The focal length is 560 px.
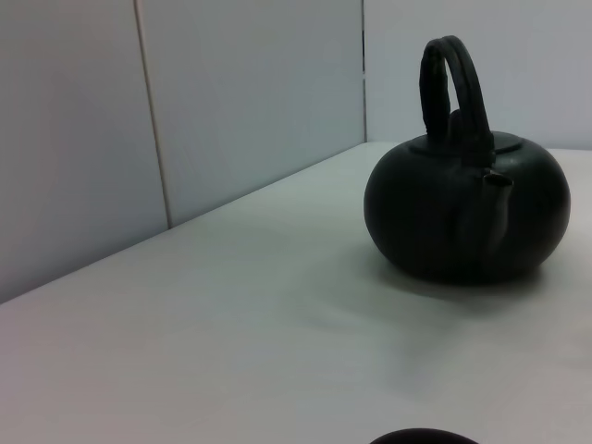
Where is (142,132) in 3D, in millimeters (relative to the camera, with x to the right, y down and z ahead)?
(-125, -78, 482)

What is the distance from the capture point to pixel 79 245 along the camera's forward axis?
17.59 inches

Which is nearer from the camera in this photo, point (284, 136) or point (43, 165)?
point (43, 165)

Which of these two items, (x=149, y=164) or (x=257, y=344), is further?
(x=149, y=164)

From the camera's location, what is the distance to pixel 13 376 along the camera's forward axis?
31.0 centimetres

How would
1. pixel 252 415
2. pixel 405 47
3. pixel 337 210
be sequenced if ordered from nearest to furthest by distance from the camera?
pixel 252 415 → pixel 337 210 → pixel 405 47

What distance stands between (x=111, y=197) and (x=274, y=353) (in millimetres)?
228

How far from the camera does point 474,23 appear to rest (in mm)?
704

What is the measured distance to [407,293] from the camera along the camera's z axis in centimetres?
36.4

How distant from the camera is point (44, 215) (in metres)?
0.419

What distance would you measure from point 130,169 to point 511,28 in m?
0.489

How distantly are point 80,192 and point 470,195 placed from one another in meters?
0.290

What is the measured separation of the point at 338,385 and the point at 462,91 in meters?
0.179

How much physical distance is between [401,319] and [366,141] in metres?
0.530

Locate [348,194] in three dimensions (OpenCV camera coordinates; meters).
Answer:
(0.061, -0.031, 0.585)

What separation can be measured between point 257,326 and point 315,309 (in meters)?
0.039

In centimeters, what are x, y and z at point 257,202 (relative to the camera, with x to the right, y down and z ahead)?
(-3.3, -2.3, 58.5)

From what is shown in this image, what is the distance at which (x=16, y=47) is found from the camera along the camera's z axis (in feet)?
1.255

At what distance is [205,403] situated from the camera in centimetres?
27.3

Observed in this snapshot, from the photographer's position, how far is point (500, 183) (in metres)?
0.282

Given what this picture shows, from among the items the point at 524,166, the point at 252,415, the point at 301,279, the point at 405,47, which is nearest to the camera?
the point at 252,415

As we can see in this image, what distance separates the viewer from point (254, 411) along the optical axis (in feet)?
0.869

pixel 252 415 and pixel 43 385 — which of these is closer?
pixel 252 415
